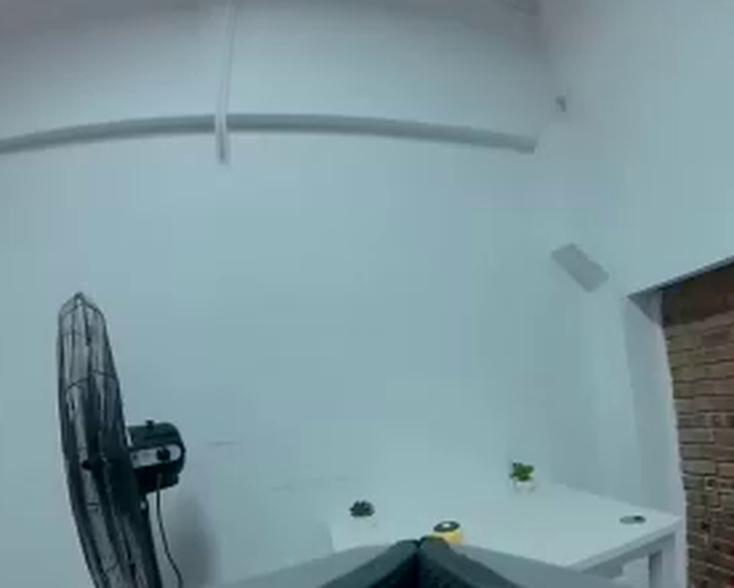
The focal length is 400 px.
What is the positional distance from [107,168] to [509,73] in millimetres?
1589

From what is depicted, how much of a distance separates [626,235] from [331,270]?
1.04 m

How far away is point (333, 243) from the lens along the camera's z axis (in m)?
1.32

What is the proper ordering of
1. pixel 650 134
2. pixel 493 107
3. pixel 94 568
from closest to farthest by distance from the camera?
pixel 94 568 → pixel 650 134 → pixel 493 107

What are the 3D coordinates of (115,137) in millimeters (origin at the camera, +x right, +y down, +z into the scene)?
(-881, -557, 1304)

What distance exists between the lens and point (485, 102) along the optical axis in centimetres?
151.0

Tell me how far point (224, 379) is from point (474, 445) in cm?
80.8

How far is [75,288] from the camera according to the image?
3.789 ft

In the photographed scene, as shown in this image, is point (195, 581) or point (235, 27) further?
point (235, 27)

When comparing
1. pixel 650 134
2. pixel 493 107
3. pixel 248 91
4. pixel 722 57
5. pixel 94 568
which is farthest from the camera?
pixel 493 107

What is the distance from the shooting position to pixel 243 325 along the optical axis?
120.7cm

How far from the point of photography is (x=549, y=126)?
1.54 meters

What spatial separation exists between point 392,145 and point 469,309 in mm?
668

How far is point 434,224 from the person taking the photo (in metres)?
1.40

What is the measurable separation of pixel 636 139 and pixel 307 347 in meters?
1.32

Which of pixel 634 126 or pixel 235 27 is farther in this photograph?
pixel 235 27

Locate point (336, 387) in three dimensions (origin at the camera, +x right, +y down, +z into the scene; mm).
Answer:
(-96, 280, 1200)

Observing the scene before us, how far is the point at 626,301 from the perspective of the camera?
127.8cm

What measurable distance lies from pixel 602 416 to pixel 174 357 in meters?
1.49

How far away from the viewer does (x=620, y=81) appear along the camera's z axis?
1.23 metres

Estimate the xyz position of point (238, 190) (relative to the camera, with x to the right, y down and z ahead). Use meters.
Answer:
(-0.426, -0.343, 1.320)

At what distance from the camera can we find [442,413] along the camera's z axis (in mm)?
1225

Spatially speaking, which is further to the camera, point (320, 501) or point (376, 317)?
point (376, 317)
